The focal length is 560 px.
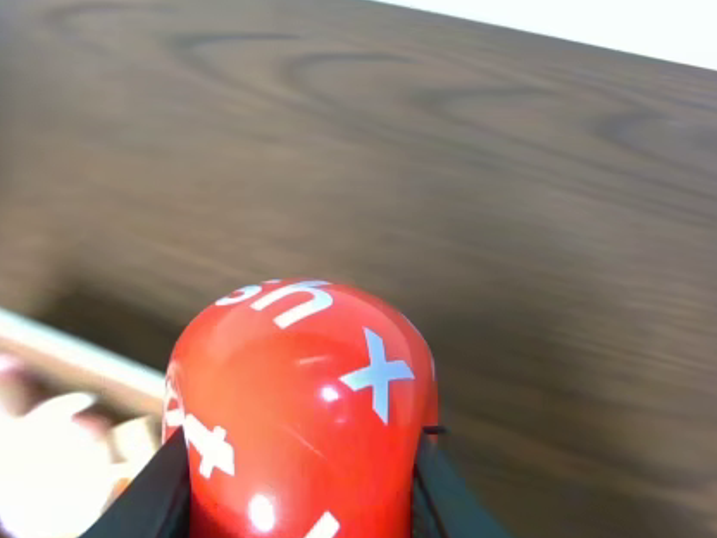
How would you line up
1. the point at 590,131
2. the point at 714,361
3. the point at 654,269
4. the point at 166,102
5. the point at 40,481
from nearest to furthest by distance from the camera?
the point at 40,481
the point at 714,361
the point at 654,269
the point at 166,102
the point at 590,131

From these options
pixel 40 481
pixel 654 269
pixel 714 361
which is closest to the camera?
pixel 40 481

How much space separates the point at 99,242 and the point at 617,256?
12.97 inches

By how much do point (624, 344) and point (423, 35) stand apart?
10.99 inches

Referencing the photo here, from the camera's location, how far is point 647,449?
0.317 meters

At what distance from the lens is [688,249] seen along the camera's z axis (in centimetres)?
38.4

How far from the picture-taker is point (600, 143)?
0.421m

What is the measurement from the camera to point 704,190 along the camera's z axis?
1.343 feet

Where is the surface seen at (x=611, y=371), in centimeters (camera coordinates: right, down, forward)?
(14.2, 5.8, 33.6)

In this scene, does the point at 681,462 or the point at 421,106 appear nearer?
the point at 681,462

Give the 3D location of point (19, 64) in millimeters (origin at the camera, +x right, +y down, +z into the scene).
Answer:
(-261, -158, 401)

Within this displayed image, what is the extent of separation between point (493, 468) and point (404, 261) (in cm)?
12.8

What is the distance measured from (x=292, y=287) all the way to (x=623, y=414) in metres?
0.287

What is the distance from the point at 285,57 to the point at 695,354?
34.1 centimetres

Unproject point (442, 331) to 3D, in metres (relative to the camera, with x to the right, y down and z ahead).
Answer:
(0.047, 0.037, 0.335)

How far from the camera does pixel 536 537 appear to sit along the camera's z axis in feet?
0.946

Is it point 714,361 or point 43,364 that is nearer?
point 43,364

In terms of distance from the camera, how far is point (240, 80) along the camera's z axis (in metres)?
0.415

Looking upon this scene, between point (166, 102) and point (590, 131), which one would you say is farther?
point (590, 131)

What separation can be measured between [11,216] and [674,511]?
0.416 metres

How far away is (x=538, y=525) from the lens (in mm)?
291

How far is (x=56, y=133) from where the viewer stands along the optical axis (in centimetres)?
37.4

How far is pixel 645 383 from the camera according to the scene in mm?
335
